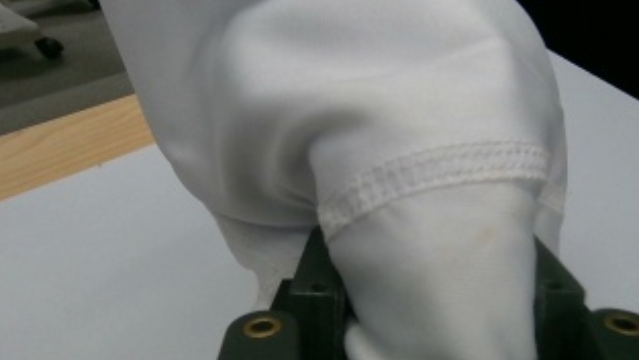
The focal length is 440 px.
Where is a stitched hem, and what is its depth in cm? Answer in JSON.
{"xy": [486, 162], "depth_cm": 7.1}
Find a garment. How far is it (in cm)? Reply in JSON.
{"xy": [352, 105], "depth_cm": 7.3}
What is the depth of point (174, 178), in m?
0.284
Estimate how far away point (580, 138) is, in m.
0.349
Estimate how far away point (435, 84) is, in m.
0.074
